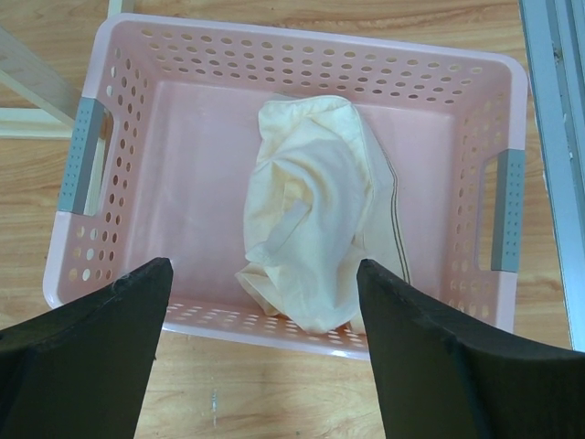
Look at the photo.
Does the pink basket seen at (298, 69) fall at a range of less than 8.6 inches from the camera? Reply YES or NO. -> NO
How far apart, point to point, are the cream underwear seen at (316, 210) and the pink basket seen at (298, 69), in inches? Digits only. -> 4.8
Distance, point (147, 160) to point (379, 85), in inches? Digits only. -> 8.1
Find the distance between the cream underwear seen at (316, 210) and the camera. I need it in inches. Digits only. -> 10.0
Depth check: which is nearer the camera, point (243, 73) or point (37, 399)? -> point (37, 399)
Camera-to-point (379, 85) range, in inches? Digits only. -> 12.4
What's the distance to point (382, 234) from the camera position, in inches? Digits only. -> 12.9
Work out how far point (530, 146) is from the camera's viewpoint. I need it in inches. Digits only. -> 13.5
